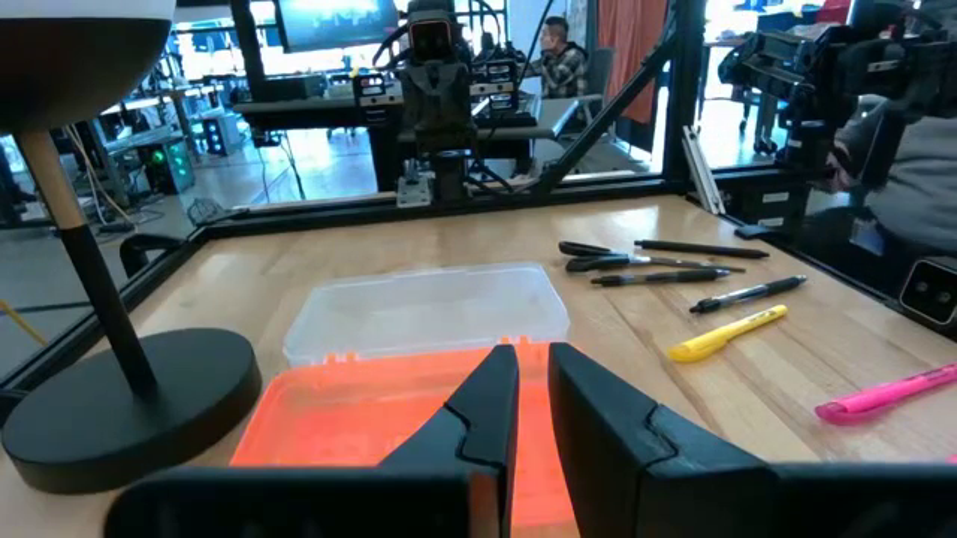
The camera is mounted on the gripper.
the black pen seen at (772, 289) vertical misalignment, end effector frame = 4.6 inches down
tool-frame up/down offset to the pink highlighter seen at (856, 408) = 5.3 inches down
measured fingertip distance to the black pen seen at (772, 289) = 17.7 inches
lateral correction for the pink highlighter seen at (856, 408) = 9.2 inches to the right
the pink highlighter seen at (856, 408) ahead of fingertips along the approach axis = 6.7 inches
